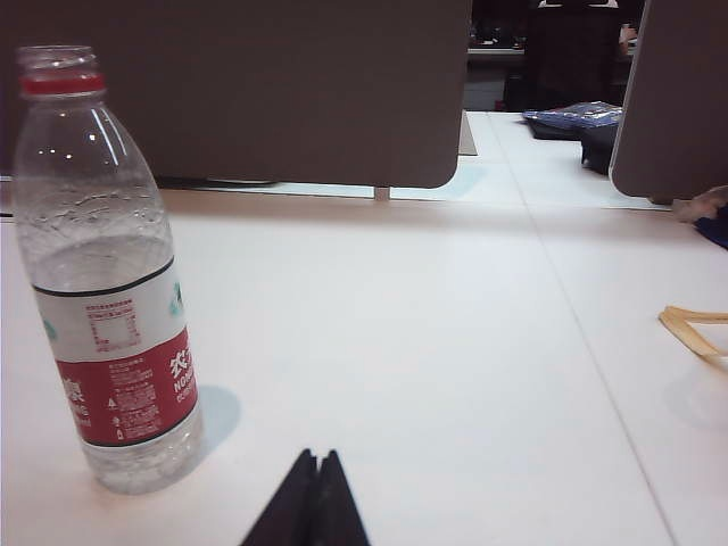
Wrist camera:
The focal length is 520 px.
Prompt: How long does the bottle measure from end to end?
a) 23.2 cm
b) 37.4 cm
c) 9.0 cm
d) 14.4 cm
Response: a

